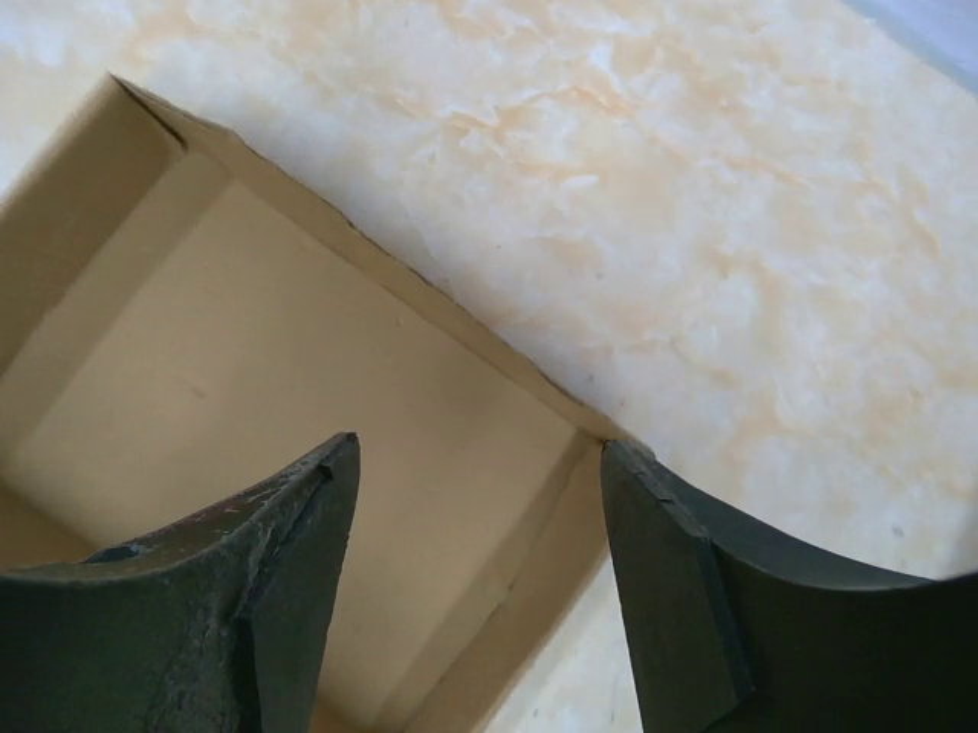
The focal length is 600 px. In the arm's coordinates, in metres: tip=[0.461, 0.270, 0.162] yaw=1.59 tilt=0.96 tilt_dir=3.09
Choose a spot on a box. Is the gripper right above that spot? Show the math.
Box: pixel (202, 321)
Spot straight below the gripper: (447, 436)
Gap right in the image ~ -0.117 m
Gap up in the image ~ 0.053 m
Image right, in the arm's axes = (cos(yaw), sin(yaw)) = (cos(1.59), sin(1.59)) = (-0.019, 1.000)
Image up, in the arm's axes = (-sin(yaw), cos(yaw)) = (-1.000, -0.019)
Move = gap right * image right + gap up * image up = -0.117 * (-0.019, 1.000) + 0.053 * (-1.000, -0.019) = (-0.051, -0.118) m
New position = tip + move = (0.461, 0.270) + (-0.051, -0.118) = (0.410, 0.152) m
Distance to move = sqrt((-0.051)**2 + (-0.118)**2) = 0.129 m
Lined up (within 0.02 m)? 0.129 >= 0.02, so no
